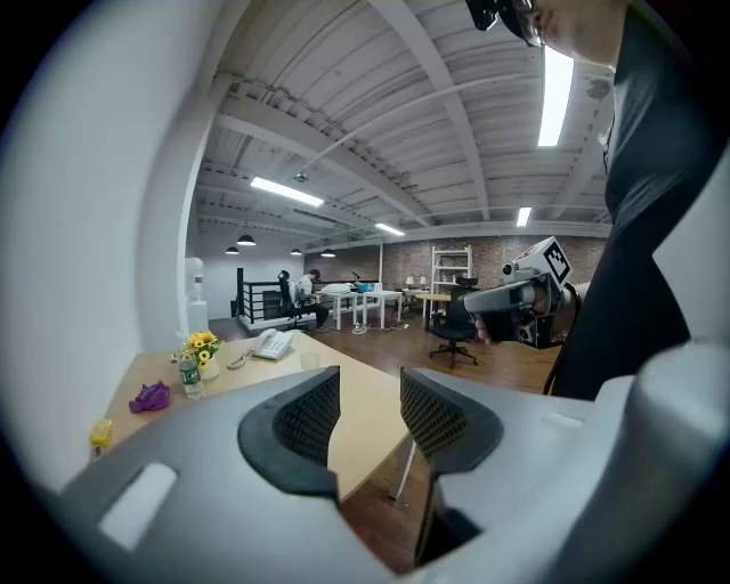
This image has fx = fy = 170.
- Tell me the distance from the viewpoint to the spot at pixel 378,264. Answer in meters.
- 5.74 m
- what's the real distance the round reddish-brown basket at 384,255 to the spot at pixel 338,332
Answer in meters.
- Not in the image
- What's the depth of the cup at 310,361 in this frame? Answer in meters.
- 0.59 m
